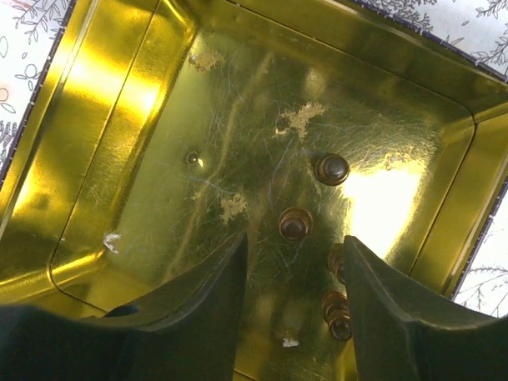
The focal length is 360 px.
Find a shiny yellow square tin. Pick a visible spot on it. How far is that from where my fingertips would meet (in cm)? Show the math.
Where the fingertips would meet: pixel (296, 241), depth ≈ 14.9 cm
Shiny yellow square tin: pixel (210, 87), depth ≈ 17.7 cm
Ahead = object depth − fingertip depth = 17.7 − 14.9 = 2.8 cm
Right of the fingertips ≈ -4.3 cm
Down from the fingertips ≈ -7.2 cm
Total distance = √(ahead² + right² + down²) = √(2.8² + (-4.3)² + (-7.2)²) = 8.8 cm
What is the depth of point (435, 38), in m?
0.12
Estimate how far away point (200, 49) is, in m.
0.18
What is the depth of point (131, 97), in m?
0.18
